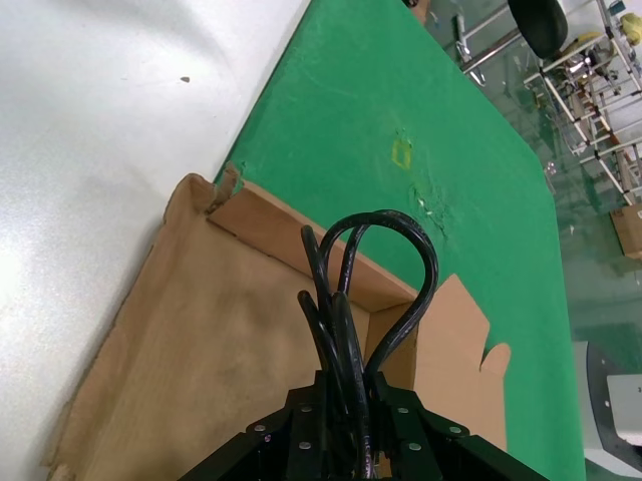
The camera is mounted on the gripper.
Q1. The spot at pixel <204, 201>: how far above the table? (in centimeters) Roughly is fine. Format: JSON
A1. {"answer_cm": 3}

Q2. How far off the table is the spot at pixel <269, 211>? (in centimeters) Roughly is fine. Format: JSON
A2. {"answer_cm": 5}

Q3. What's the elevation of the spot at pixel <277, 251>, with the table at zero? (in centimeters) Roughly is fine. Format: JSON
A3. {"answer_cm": 2}

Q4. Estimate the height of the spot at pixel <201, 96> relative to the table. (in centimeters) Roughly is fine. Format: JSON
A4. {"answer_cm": 0}

